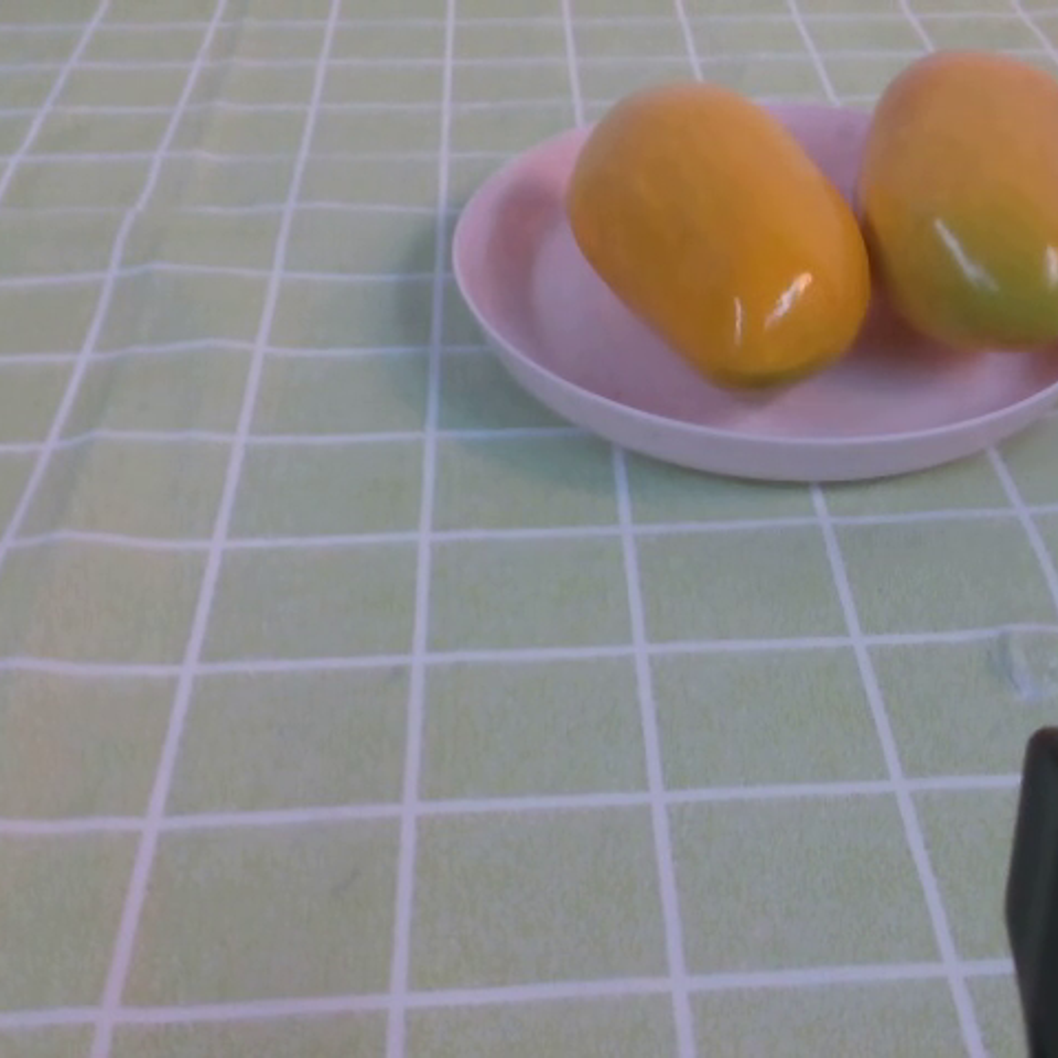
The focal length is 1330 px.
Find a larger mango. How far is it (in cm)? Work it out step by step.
Pixel: (708, 221)
Edge pixels: (640, 318), (805, 153)
Size in pixels = √((805 − 640)² + (318 − 153)²) = 233 px
True size ≈ 6.3 cm
Depth = focal length × true size / size in pixels = 1330 × 6.3 / 233 = 36.0 cm
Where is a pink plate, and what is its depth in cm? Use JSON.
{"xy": [904, 406], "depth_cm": 35.4}
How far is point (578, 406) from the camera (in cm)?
33.4
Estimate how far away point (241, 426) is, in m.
0.348
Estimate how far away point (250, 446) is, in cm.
34.2
